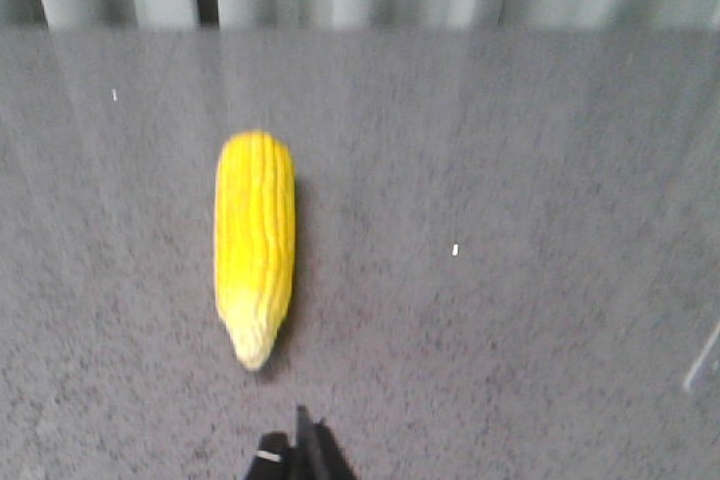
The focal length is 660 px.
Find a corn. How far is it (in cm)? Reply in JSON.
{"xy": [254, 202], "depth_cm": 38.5}
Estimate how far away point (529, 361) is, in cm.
35.9
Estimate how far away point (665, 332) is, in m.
0.37
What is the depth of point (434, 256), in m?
0.42
